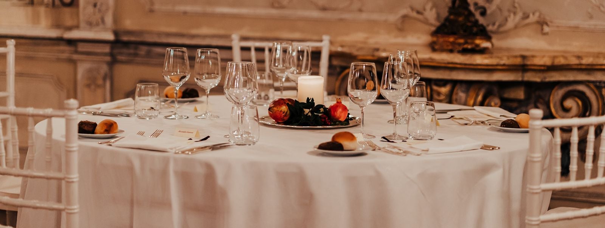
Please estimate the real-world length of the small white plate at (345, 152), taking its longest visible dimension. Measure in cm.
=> ~15 cm
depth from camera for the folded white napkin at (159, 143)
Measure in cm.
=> ~243 cm
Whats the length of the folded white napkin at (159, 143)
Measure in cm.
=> ~26 cm
